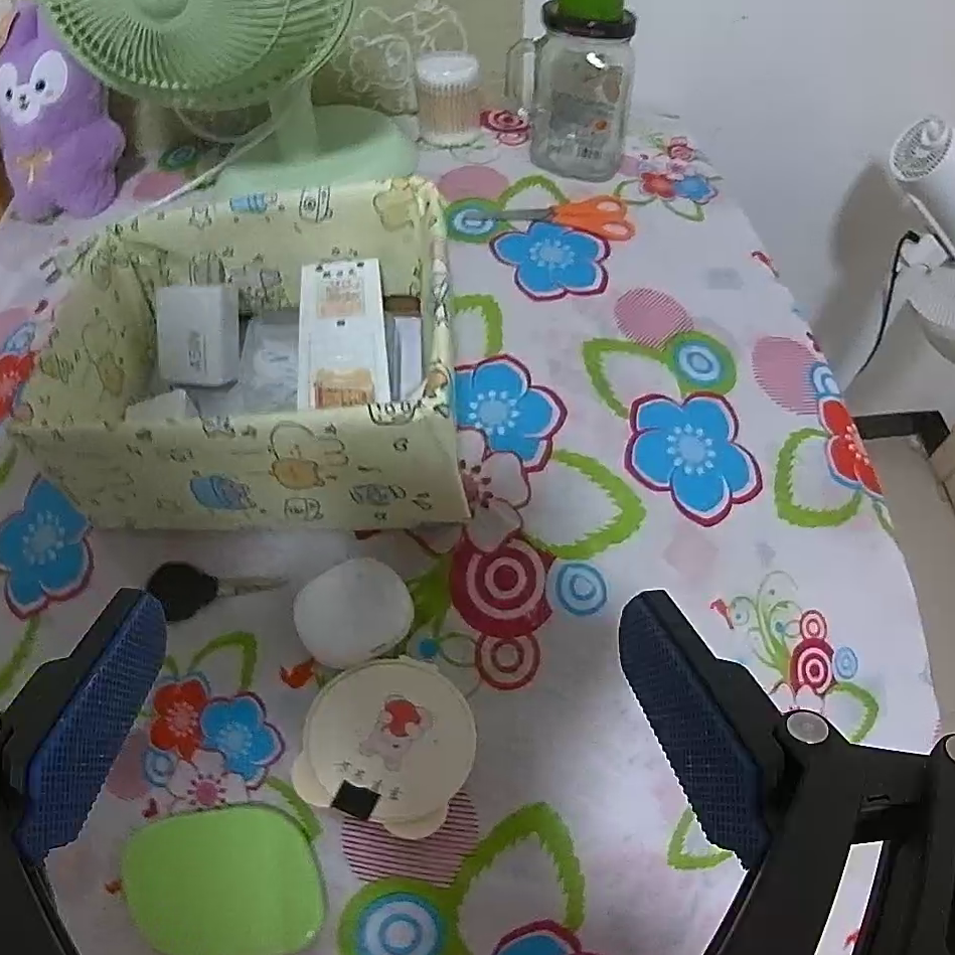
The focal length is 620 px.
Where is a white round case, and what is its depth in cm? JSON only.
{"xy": [351, 611], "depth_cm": 26.8}
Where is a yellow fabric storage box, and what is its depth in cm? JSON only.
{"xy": [235, 475], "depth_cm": 25.7}
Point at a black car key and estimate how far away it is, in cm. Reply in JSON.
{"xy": [185, 591], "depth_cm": 29.5}
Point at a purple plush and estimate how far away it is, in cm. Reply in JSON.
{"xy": [54, 118], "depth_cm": 44.3}
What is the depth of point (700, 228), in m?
0.42
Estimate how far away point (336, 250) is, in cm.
34.0
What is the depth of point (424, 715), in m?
0.25
